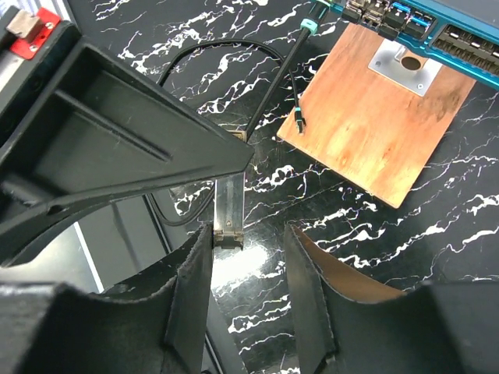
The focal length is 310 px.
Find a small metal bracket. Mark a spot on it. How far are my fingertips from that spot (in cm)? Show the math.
Where the fingertips would meet: pixel (248, 230), depth ≈ 14.9 cm
Small metal bracket: pixel (229, 187), depth ≈ 14.1 cm
Forward = object depth - fingertip depth = 14.1 - 14.9 = -0.8 cm
Right of the fingertips ≈ -0.9 cm
Down from the fingertips ≈ -2.1 cm
Straight-line distance = √(forward² + right² + down²) = √((-0.8)² + (-0.9)² + (-2.1)²) = 2.4 cm
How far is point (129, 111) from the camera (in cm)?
13.0
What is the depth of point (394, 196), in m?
0.47
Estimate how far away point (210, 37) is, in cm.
53.5
